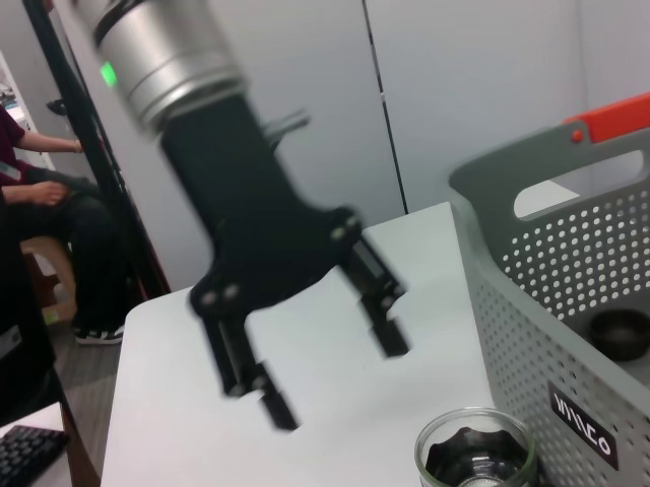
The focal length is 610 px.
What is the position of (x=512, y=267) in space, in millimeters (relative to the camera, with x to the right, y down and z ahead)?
(140, 16, 478)

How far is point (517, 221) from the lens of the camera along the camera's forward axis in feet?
1.538

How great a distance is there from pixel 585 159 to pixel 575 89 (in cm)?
45.5

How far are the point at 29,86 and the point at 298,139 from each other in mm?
2642

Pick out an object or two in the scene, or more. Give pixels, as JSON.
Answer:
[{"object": "clear glass teacup", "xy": [476, 462]}]

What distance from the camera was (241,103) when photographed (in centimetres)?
31.6

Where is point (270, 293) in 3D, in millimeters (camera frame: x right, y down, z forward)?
(-34, 26, 344)

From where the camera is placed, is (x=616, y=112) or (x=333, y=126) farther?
(x=333, y=126)

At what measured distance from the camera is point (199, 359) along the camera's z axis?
648mm

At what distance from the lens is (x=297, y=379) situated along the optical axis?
57.5 cm

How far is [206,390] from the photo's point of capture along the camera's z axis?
1.961 ft

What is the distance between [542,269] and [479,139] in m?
0.472

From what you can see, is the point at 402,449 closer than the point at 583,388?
No

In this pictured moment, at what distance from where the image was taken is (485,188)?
448 millimetres

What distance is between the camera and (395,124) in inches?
36.24

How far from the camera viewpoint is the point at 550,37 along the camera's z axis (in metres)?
0.840

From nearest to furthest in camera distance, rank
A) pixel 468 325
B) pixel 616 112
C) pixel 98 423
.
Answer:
pixel 616 112, pixel 468 325, pixel 98 423

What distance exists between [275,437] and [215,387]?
11.0 cm
